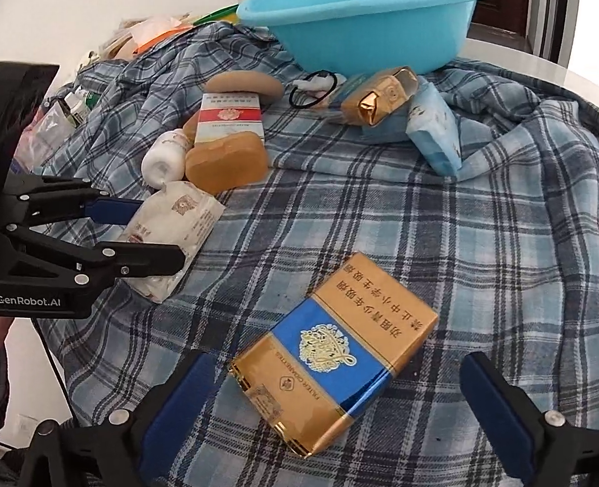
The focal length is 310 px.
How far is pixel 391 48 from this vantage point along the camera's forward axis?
0.776 feet

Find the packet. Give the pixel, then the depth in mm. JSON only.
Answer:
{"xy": [178, 222], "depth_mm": 172}

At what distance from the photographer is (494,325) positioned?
0.126 meters

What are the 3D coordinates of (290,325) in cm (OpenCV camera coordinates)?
(-0.4, 3.6, 13.2)

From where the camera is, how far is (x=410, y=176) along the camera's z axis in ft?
0.628

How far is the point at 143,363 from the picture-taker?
0.160 metres

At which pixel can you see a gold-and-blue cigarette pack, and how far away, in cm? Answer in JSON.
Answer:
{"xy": [336, 350], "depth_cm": 12.1}

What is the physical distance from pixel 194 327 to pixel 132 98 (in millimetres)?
384

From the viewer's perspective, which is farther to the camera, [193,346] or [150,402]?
[193,346]

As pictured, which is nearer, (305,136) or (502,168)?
(502,168)

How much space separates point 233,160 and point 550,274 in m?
0.218

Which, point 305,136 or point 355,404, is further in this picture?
point 305,136

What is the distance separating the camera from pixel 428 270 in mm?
153

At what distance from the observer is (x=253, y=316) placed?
0.533ft

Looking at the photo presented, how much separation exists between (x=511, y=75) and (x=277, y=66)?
0.305 metres

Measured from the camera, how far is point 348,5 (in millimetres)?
182

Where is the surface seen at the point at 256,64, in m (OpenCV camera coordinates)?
(-0.069, -0.261, 0.387)

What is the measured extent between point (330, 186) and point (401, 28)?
166 mm

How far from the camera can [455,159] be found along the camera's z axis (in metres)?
0.173
